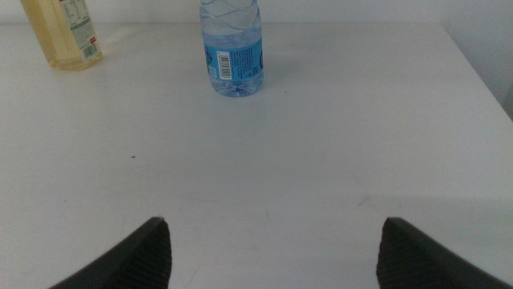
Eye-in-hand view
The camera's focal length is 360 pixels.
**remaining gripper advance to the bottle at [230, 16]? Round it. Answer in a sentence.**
The gripper's remaining advance to be level with the bottle at [230, 16] is 29 centimetres.

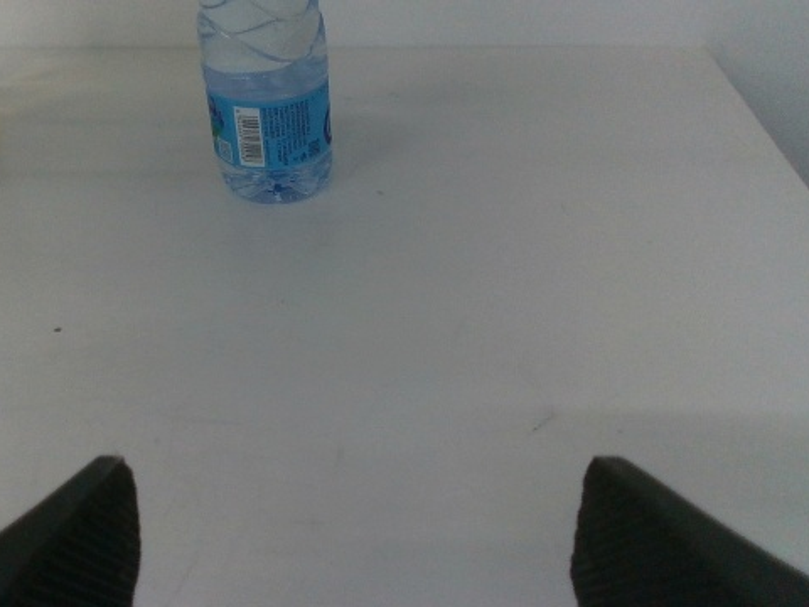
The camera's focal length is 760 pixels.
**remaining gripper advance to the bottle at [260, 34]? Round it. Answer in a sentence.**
The gripper's remaining advance to be level with the bottle at [260, 34] is 29 centimetres.

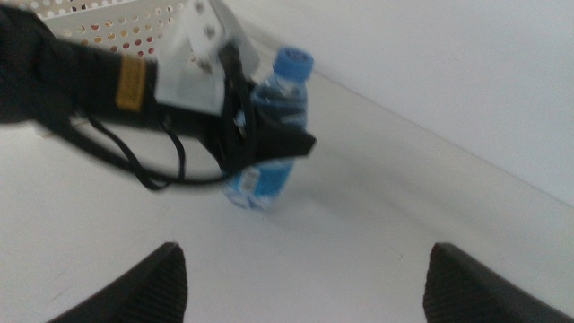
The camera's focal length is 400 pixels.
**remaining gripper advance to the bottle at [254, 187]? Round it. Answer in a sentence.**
The gripper's remaining advance to be level with the bottle at [254, 187] is 25 centimetres.

